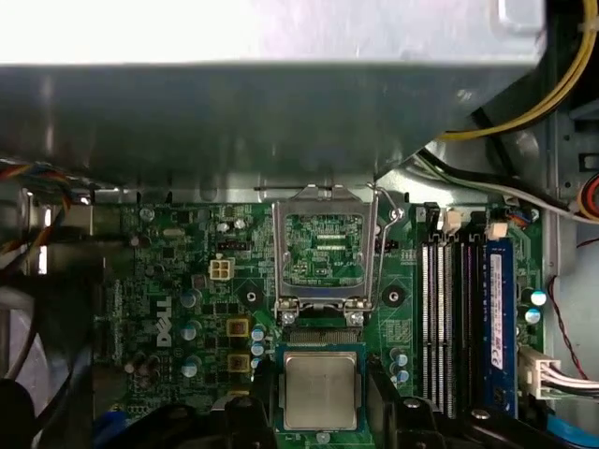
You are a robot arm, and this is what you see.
Check which of point <232, 143> and point <474, 51> is farther from the camera.
point <232, 143>
Which of point <80, 104> or point <181, 324> is the shorter distance from the camera?
point <80, 104>
Which is the closer of the two, point <572, 50> or point <60, 110>?
point <60, 110>
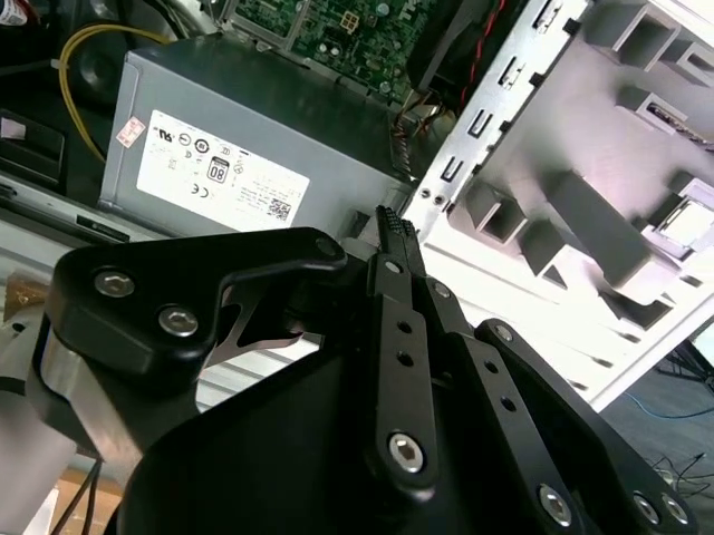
Check which of point <427, 429> and point <465, 361> is farther from the camera.
point <465, 361>
Which of point <379, 159> or point <665, 186> is the shorter distance from the camera?
point <379, 159>
Which is the closer of the two, point <28, 422> or point <423, 164>?
point <423, 164>
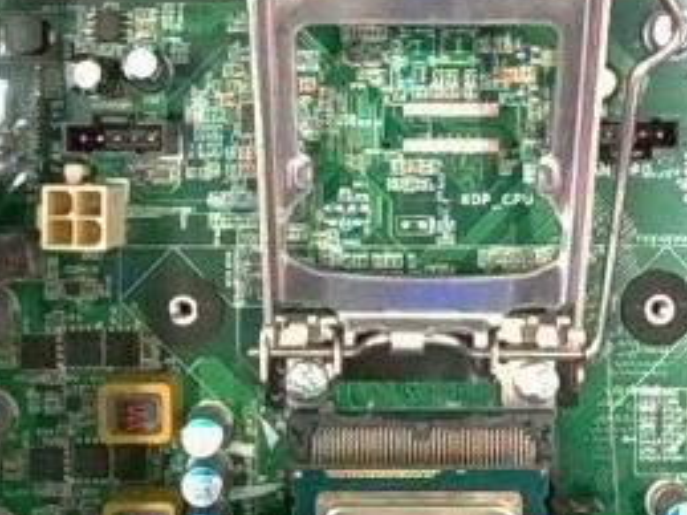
Check which of point <78, 471> and point <324, 6> is farther from the camera.
point <78, 471>
Which of point <213, 139> or point <293, 57> is the shorter distance from the camera?
point <293, 57>
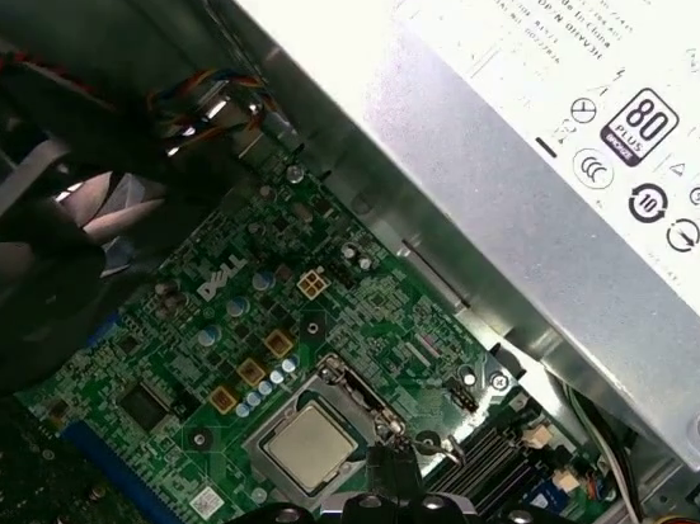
Check which of point <92, 65> and point <342, 434> is farther from the camera.
point <342, 434>
Which of point <596, 135> or point <286, 459> is the shorter distance from the camera?
point <596, 135>
